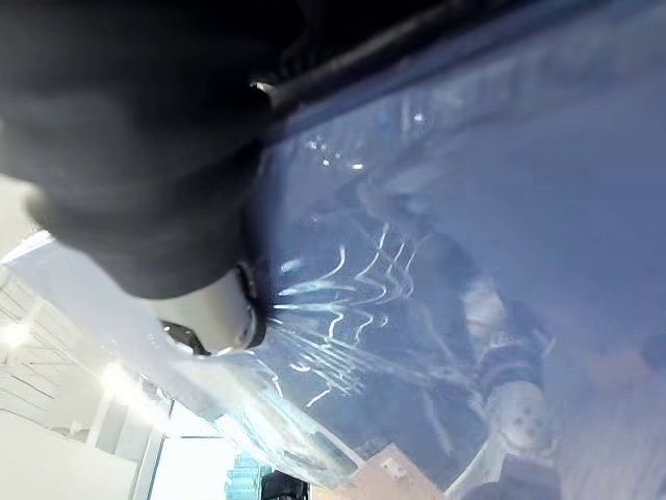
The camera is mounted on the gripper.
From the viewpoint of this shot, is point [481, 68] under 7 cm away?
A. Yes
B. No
A
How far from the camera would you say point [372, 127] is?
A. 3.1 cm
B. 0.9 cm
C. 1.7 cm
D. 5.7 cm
D
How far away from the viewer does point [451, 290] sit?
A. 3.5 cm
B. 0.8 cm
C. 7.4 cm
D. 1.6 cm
C
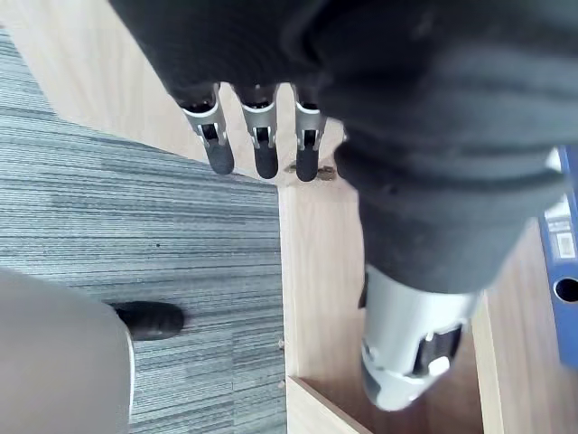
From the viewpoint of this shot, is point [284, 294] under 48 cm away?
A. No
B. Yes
A
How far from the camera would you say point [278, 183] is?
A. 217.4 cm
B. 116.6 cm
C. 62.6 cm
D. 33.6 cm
C
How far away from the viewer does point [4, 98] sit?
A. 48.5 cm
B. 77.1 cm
A
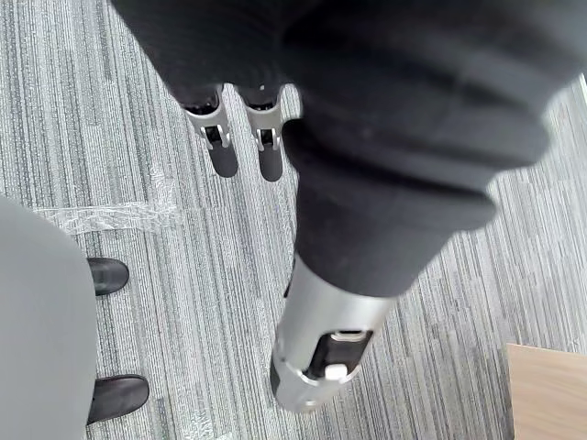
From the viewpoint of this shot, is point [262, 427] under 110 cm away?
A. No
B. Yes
B
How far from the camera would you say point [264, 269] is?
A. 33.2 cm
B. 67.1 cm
B
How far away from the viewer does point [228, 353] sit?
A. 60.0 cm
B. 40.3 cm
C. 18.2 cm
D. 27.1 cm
A
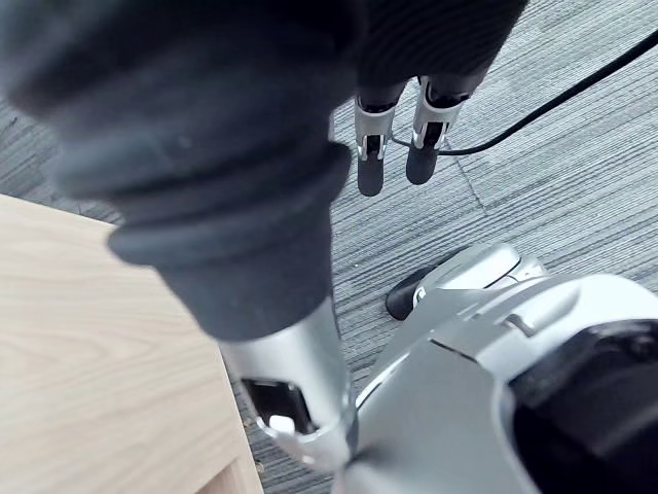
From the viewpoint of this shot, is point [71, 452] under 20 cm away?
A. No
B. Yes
A
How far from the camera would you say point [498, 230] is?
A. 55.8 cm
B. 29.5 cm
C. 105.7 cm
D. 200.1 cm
A
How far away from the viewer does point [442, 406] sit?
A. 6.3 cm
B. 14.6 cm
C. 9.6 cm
C
